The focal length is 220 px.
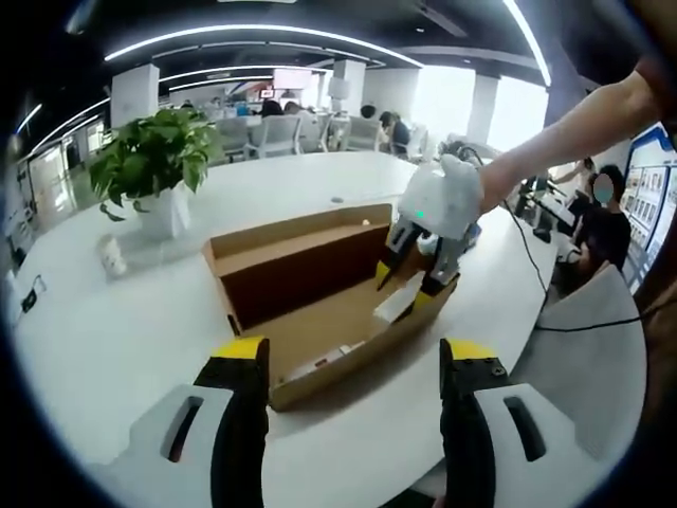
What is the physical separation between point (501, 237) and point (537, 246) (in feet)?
0.635

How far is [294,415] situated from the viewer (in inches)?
7.76

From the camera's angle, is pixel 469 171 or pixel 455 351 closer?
pixel 455 351

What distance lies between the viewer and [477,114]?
12.331 feet

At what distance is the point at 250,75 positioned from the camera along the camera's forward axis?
14.479 ft

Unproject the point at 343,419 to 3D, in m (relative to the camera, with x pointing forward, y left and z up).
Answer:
(0.200, 0.005, -0.198)

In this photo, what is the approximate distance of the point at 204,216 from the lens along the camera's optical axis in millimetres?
512

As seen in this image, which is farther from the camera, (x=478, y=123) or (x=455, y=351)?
(x=478, y=123)

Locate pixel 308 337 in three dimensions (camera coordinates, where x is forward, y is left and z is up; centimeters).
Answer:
(28.7, 5.4, -12.4)

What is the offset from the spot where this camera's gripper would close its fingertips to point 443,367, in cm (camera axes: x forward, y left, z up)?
(-3.6, -4.8, -0.7)

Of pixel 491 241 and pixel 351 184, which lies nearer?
pixel 491 241

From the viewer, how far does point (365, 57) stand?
4444 mm

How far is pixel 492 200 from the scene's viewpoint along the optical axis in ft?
0.716

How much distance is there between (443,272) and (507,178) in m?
0.139

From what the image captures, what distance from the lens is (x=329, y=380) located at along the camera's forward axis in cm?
22.1

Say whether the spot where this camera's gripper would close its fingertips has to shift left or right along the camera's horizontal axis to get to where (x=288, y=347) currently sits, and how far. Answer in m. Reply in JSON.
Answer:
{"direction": "left", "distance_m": 0.076}

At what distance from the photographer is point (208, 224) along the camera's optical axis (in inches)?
19.06

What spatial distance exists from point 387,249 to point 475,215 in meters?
0.126

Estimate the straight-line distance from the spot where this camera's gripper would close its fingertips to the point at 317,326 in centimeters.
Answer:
19.5

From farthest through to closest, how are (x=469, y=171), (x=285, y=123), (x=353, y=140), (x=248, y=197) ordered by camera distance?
1. (x=353, y=140)
2. (x=285, y=123)
3. (x=248, y=197)
4. (x=469, y=171)

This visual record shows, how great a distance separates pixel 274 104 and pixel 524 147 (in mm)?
2462

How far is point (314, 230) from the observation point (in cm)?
47.6

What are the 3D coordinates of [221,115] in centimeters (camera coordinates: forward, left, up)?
(412.6, 306.0, 316.0)

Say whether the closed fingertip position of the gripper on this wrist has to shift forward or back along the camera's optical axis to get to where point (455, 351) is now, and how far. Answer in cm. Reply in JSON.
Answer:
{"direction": "back", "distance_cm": 3.6}

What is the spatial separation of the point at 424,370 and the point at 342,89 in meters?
4.395

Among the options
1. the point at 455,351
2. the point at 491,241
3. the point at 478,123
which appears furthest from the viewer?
the point at 478,123

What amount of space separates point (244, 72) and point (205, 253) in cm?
677.9
